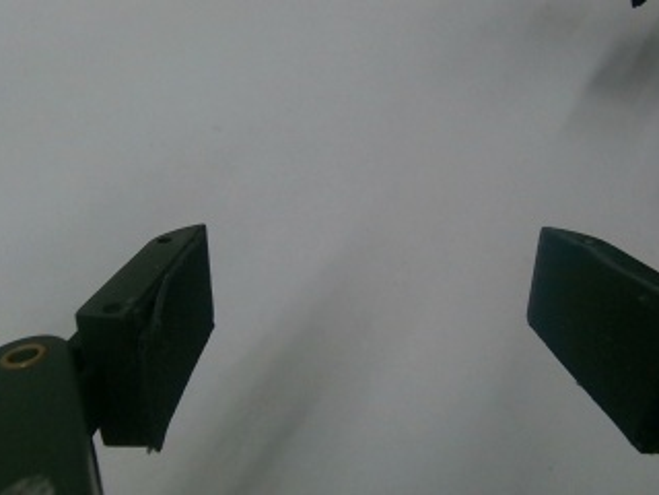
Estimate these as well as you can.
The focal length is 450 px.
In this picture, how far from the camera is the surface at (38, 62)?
About 21.3 cm
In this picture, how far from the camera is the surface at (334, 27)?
About 25.6 cm
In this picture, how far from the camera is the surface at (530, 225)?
About 19.9 cm
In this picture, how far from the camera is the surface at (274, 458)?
About 13.8 cm
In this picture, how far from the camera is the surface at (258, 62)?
About 23.2 cm
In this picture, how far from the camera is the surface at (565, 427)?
About 15.5 cm
